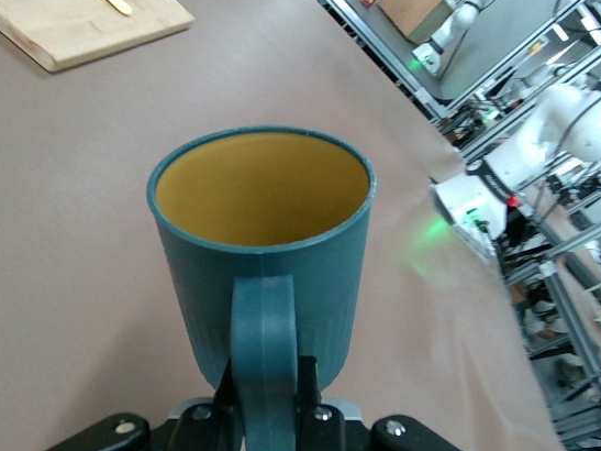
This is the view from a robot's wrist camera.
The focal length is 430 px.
From the lens, point (232, 33) is about 31 inches away.
From the lens, point (348, 246) is about 5 inches away.
Between point (302, 289) and point (86, 311), the distance is 9 inches.
